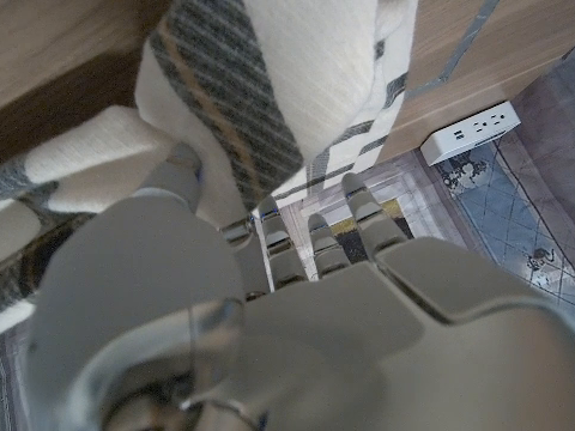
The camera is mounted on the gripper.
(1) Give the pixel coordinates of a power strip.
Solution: (472, 129)
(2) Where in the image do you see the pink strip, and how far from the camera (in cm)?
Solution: I can't see the pink strip here.
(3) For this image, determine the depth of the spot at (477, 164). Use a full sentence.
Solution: The spot at (477, 164) lies at roughly 60.5 centimetres from the camera.
